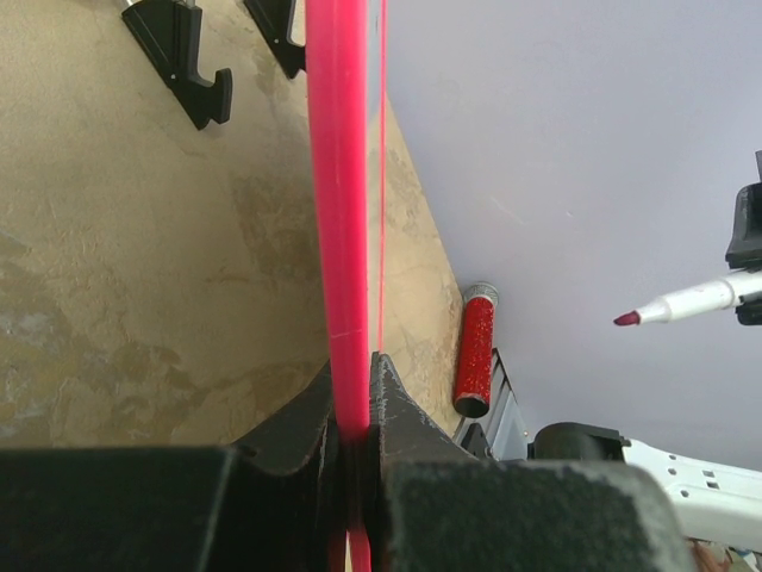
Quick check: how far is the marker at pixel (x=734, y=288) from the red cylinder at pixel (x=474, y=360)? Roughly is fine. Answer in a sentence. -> A string stretched from the marker at pixel (x=734, y=288) to the red cylinder at pixel (x=474, y=360) would measure 44 cm.
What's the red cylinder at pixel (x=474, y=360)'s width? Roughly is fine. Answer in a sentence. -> The width of the red cylinder at pixel (x=474, y=360) is 4 cm.
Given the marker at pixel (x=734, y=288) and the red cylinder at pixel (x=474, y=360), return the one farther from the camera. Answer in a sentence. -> Of the two, the marker at pixel (x=734, y=288) and the red cylinder at pixel (x=474, y=360), the farther is the red cylinder.
